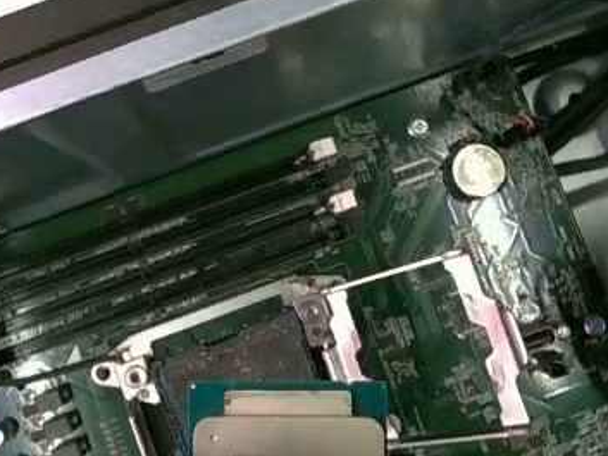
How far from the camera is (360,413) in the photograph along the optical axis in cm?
15.8

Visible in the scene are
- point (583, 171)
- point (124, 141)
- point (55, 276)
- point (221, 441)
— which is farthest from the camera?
point (583, 171)

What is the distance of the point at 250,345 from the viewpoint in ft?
0.84

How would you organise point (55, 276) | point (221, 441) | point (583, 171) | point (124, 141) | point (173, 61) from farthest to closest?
1. point (583, 171)
2. point (55, 276)
3. point (124, 141)
4. point (221, 441)
5. point (173, 61)

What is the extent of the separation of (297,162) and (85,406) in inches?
4.84

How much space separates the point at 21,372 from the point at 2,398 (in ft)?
0.04

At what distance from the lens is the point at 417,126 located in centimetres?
26.9

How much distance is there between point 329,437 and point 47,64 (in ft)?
0.32

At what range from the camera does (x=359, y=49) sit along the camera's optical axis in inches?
7.77

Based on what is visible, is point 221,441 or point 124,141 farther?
point 124,141

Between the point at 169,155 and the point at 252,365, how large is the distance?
0.275 feet

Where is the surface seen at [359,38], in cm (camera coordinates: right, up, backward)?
(1.5, 5.1, -18.5)

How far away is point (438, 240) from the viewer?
10.54 inches

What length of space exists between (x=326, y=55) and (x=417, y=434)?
14.9 cm

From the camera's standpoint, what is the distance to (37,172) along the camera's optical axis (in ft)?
0.65

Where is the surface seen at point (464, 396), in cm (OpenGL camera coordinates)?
(6.0, -6.4, -26.5)

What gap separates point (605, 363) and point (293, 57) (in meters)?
0.18

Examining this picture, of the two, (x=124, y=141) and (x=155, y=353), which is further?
(x=155, y=353)

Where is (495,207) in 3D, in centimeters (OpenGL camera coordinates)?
(7.3, 0.8, -27.0)

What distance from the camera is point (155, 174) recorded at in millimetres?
253

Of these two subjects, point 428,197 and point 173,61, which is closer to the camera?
point 173,61

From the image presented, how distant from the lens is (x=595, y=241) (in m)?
0.29

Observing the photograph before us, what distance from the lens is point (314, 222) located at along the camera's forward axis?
262 mm
